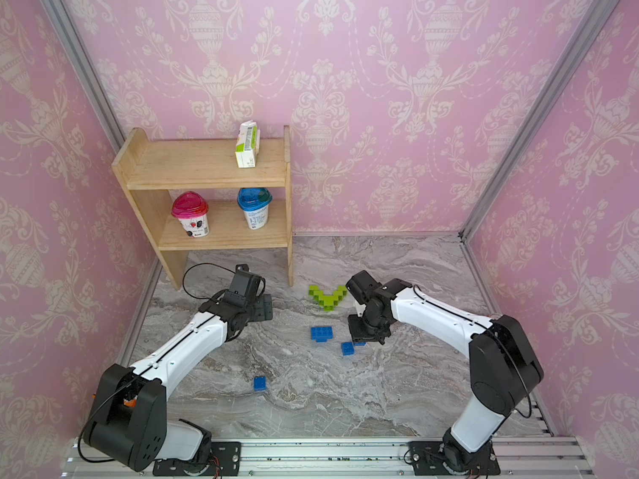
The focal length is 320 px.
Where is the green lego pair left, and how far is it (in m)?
(328, 302), 1.002 m
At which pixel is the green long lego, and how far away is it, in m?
(329, 302), 1.001 m
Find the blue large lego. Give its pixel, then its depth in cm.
(318, 334), 92.8 cm
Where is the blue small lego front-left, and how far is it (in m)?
(259, 383), 0.853 m
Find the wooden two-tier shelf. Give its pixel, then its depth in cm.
(145, 183), 73.9 cm
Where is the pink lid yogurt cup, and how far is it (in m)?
(191, 209), 0.845 m
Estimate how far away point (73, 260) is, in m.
0.780
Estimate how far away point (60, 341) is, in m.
0.739
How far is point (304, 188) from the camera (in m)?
1.095
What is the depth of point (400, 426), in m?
0.801
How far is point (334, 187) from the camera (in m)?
1.094
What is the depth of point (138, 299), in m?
1.104
